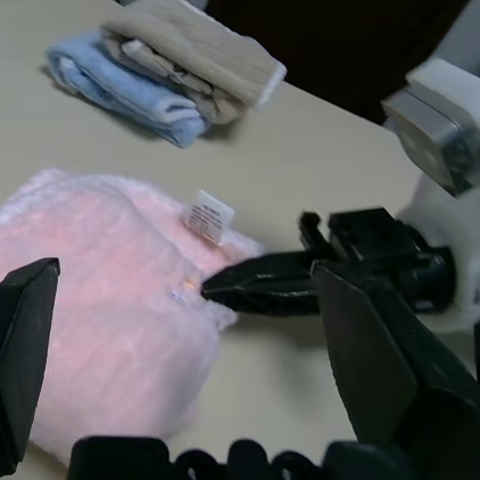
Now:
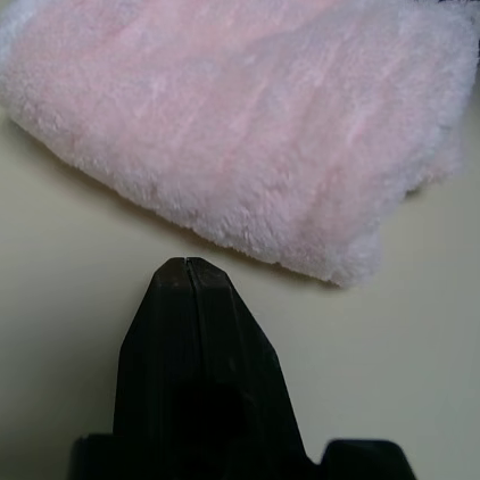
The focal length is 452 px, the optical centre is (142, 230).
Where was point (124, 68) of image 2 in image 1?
out of view
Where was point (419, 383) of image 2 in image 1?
out of view
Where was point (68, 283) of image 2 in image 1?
out of view
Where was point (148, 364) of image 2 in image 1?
on the gripper
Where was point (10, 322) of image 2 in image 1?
out of view
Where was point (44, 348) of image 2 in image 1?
out of view
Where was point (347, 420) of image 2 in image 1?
out of view
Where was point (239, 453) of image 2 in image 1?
on the gripper
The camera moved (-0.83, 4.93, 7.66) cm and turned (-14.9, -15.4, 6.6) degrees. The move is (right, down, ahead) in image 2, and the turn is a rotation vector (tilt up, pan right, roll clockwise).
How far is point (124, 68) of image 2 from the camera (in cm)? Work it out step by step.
Same point in image 1: out of view, so can't triangulate
Estimated depth ≈ 13.1 cm
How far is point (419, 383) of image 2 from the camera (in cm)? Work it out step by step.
Same point in image 1: out of view, so can't triangulate
Estimated depth ≈ 11.3 cm
